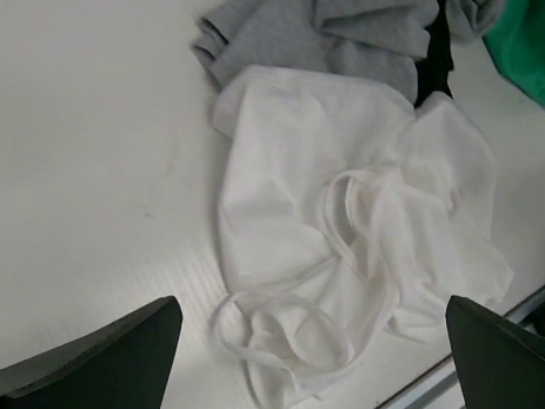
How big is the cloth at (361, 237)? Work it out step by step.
Actual size ≈ 21.7 cm
Edge pixels: (361, 365), (362, 80)
Size in pixels = √((362 − 361)² + (365 − 80)²) = 285 px
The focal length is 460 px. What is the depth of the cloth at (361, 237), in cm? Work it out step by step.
Distance from the camera = focal length × actual size ÷ size in pixels = 460 × 21.7 ÷ 285 = 35.0 cm
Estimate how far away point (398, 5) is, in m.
0.340
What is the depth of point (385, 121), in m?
0.363
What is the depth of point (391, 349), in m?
0.377
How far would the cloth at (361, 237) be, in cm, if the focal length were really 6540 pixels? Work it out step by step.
Distance from the camera = focal length × actual size ÷ size in pixels = 6540 × 21.7 ÷ 285 = 498.0 cm
